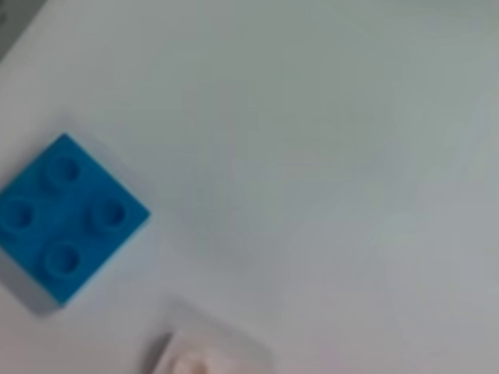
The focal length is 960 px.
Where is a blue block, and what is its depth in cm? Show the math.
Location: (63, 216)
Edge pixels: (18, 262), (104, 173)
Size in pixels = √((104 - 18)² + (262 - 173)²) = 124 px
Real size ≈ 3.0 cm
Depth = focal length · real size / size in pixels = 960 · 3.0 / 124 = 23.2 cm
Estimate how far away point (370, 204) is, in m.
0.268
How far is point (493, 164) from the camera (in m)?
0.279
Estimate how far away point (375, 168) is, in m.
0.272
